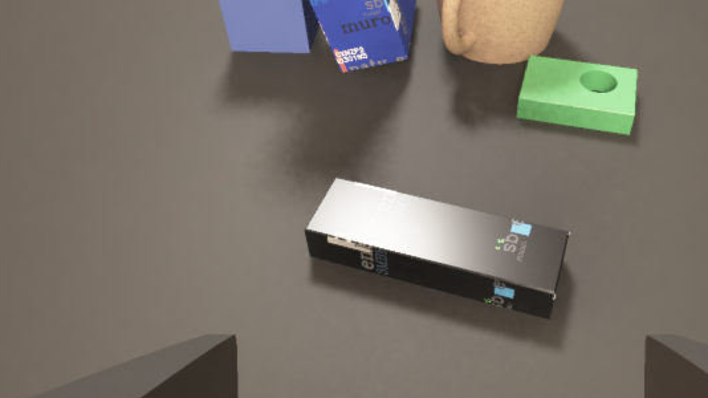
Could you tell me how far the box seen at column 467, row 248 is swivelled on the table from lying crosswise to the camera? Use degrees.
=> 22 deg
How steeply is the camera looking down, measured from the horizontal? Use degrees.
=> 47 deg
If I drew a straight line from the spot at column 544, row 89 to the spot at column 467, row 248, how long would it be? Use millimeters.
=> 136 mm
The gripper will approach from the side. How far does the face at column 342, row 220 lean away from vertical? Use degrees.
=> 90 deg
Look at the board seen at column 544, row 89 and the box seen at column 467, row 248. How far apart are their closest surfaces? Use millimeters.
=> 99 mm
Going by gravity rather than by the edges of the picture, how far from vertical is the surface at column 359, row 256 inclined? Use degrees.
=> 0 deg
